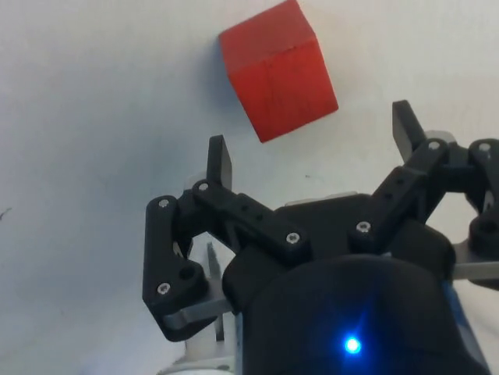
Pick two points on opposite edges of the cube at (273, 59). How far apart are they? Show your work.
Real size ≈ 6.9 cm
Edge pixels: (254, 16), (303, 125)
Size in the image = √((303 − 254)² + (125 − 16)²) = 120 px
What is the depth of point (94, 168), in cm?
33.2
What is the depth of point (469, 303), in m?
0.518
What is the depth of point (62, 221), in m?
0.360
